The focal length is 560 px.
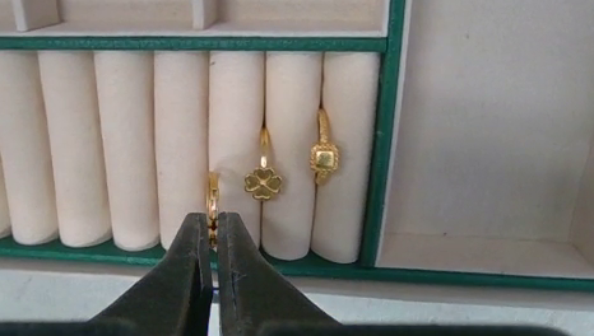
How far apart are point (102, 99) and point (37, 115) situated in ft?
0.069

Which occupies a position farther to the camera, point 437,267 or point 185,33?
point 437,267

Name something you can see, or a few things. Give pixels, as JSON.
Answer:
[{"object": "clover ring", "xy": [261, 183]}, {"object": "thin gold ring", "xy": [213, 190]}, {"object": "square-faced ring", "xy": [324, 158]}]

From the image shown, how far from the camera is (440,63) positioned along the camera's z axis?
6.26 inches

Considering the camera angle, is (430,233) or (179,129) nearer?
(179,129)

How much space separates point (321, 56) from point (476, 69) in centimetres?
4.5

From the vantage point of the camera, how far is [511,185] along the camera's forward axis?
0.566 feet

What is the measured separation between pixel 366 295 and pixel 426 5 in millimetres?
83

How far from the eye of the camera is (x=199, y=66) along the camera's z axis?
0.146 metres

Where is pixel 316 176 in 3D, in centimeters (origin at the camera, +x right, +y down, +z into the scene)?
(0.5, 0.2, 15.6)

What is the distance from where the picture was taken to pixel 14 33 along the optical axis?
0.140 meters

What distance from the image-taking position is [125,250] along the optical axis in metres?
0.167

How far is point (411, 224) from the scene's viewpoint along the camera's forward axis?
0.177m

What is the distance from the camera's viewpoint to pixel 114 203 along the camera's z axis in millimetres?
161

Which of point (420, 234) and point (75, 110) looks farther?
point (420, 234)

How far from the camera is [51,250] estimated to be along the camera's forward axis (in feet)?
0.539

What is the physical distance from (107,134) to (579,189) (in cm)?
13.7

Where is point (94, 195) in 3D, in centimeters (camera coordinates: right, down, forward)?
(-6.1, 0.8, 16.1)
